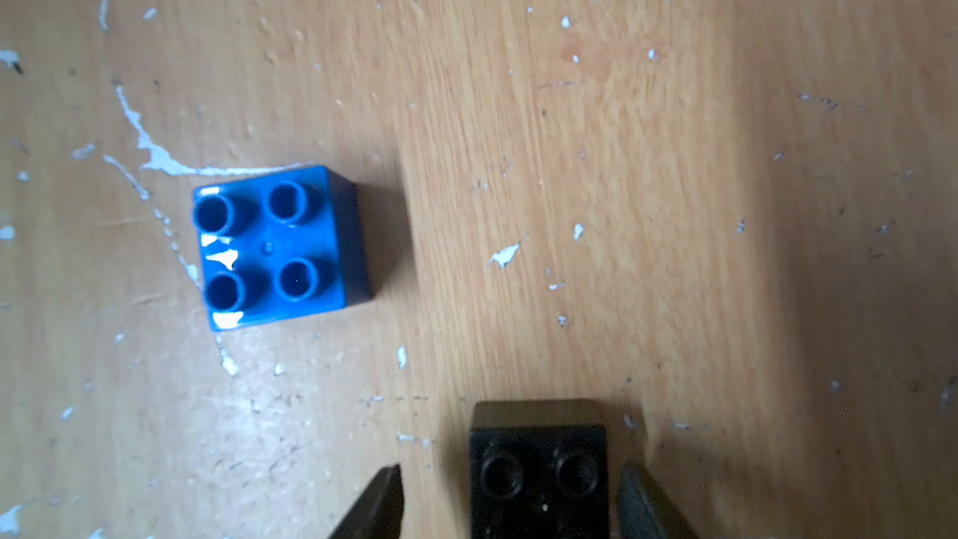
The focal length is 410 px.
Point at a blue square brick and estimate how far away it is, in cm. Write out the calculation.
Location: (281, 247)
Endpoints: (267, 175), (293, 316)
Apparent size = sqrt((293 - 267)^2 + (316 - 175)^2) = 143 px
True size: about 3.0 cm
Distance from the camera = focal length * true size / apparent size = 410 * 3.0 / 143 = 8.6 cm
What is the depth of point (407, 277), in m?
0.111
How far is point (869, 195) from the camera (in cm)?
11.3
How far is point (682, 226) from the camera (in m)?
0.112
